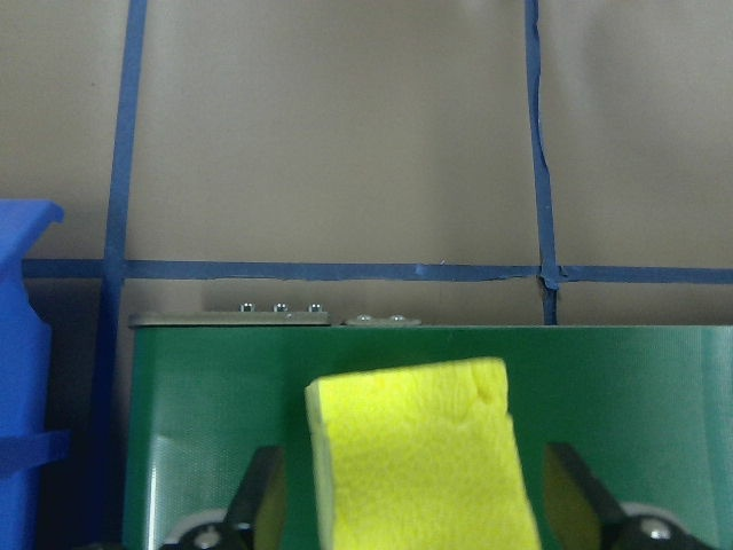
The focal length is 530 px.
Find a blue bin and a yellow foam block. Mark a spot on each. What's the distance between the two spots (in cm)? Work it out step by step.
Blue bin: pixel (26, 447), depth ≈ 21.5 cm
Yellow foam block: pixel (416, 458), depth ≈ 18.5 cm
Gap across the image ≈ 15.6 cm
Depth gap = 21.5 - 18.5 = 3.0 cm
Straight-line distance = √(gap across the image² + depth gap²) = √(15.6² + 3.0²) = 15.9 cm
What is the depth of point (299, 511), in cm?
20.1
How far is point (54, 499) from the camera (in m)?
0.254
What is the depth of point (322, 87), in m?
0.316
